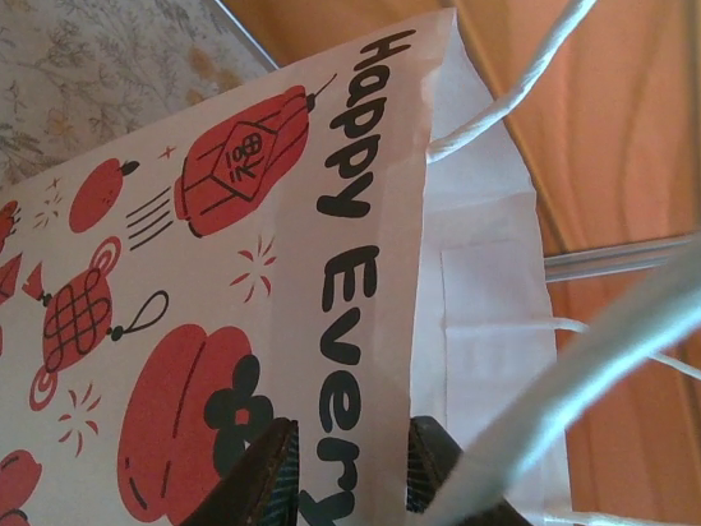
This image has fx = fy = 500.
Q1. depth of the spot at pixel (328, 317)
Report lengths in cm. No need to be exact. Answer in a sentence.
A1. The camera is separated from the spot at pixel (328, 317) by 11 cm.

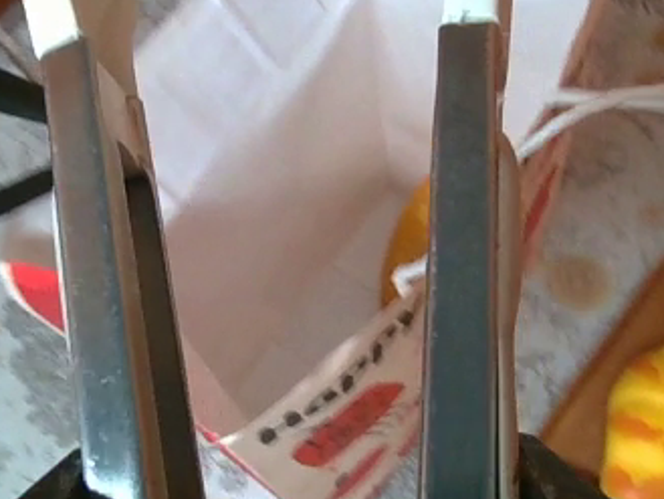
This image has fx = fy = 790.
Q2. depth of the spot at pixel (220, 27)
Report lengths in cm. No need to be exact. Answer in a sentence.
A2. The camera is separated from the spot at pixel (220, 27) by 30 cm.

